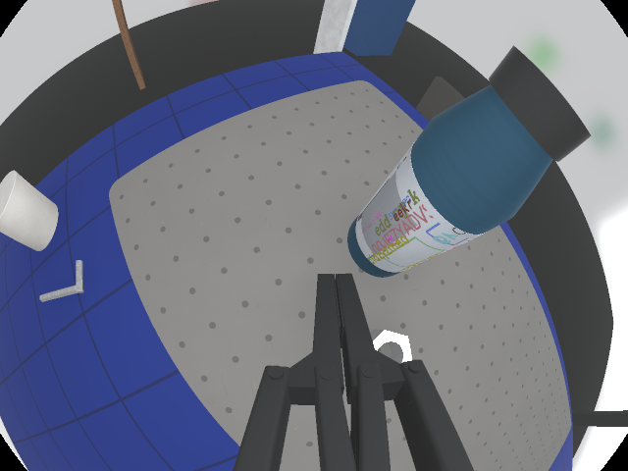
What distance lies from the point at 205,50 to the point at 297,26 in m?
1.11

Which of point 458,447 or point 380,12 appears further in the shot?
point 380,12

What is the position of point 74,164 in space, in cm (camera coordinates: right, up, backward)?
(-21.1, 6.2, -11.6)

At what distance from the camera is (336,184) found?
0.478 feet

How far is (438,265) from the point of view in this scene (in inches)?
5.45

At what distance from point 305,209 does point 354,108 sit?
4.44 inches

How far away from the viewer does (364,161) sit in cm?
15.7

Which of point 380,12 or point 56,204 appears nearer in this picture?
point 56,204

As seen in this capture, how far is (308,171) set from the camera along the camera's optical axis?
0.478 feet

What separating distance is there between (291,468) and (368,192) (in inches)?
6.98

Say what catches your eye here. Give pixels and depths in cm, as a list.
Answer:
- bottle (467, 170): 4.8 cm
- hex key (71, 289): 8.5 cm

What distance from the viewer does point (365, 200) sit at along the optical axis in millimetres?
145

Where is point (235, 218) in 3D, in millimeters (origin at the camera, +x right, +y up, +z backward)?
(-45, 10, -126)

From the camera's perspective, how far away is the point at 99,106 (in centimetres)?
104.4

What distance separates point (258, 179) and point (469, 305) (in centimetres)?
16.7

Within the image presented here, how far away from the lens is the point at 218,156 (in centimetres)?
13.9

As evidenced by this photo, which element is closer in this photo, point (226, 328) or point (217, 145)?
point (226, 328)

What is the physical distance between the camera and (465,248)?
0.15m
